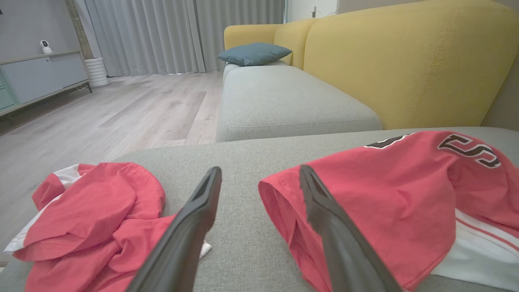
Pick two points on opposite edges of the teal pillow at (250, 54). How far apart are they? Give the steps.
Physical size ≈ 63.3 cm
Opposite edges: (219, 58), (291, 50)
Apparent size = √((291 − 219)² + (58 − 50)²) = 72 px
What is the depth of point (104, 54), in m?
3.172
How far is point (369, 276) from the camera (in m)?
0.053
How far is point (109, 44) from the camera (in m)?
3.108
